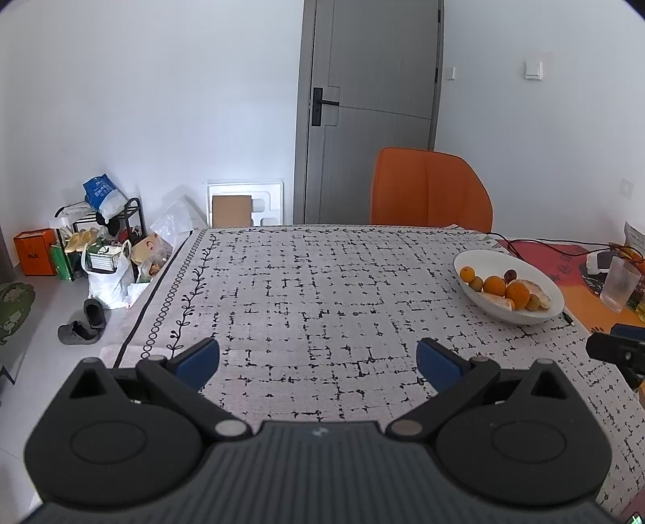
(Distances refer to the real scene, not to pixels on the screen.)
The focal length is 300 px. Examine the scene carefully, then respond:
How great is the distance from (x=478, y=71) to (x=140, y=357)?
1799mm

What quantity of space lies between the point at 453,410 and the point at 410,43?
205.5 centimetres

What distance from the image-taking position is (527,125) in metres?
0.952

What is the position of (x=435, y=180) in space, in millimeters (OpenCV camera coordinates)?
(394, -299, 934)

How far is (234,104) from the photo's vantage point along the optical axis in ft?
4.946

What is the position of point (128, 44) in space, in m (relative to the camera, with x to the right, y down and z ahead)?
(-1.167, -1.369, 1.154)

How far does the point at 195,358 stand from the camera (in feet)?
0.361

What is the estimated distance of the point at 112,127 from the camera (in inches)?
55.30

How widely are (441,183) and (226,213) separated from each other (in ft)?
4.216

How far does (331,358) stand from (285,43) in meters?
1.756

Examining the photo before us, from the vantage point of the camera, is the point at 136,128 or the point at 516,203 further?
the point at 136,128

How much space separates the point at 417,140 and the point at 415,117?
0.520 feet

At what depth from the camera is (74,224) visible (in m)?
1.539

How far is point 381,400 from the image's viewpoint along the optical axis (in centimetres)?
26.8

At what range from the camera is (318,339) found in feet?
1.130

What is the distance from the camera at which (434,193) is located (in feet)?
3.091

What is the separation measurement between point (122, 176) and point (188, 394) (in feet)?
6.762

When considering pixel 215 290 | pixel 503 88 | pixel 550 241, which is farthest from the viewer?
pixel 503 88

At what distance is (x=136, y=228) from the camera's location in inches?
67.26

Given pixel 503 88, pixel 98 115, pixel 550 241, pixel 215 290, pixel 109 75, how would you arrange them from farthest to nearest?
1. pixel 98 115
2. pixel 109 75
3. pixel 503 88
4. pixel 550 241
5. pixel 215 290

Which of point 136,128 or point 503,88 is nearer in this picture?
point 503,88

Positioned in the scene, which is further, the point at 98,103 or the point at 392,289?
the point at 98,103

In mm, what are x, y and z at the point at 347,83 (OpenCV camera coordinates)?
(166, -1098, 1528)
